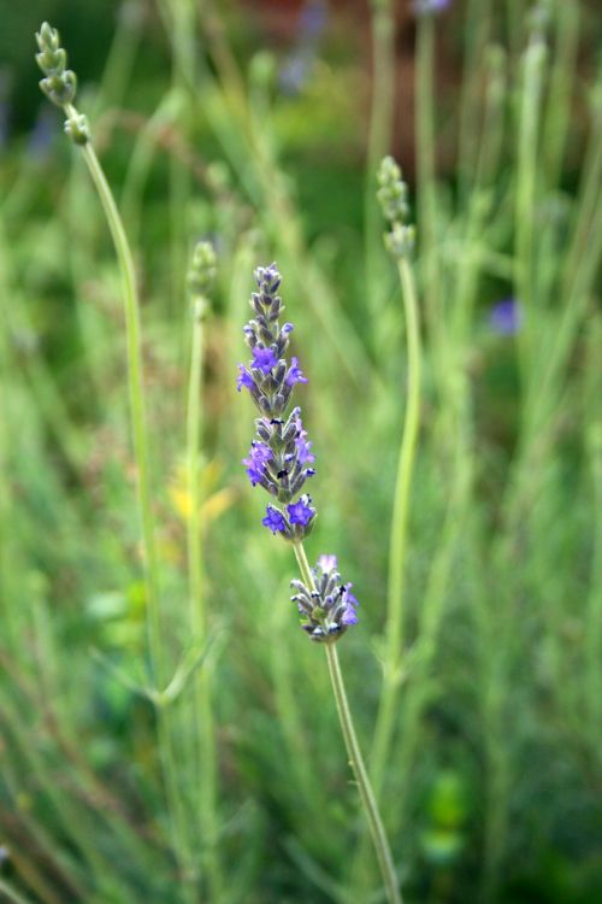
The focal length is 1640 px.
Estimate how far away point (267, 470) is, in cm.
29.9
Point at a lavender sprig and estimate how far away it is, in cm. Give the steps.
Location: (276, 426)
Endpoints: (259, 266), (293, 541)
Apparent span = sqrt((293 - 259)**2 + (541 - 266)**2) = 277 px
Physical span ~ 5.0 cm
Distance from the camera = focal length * physical span / apparent span = 1640 * 5.0 / 277 = 29.6 cm
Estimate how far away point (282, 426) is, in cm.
29.7
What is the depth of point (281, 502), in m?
0.301
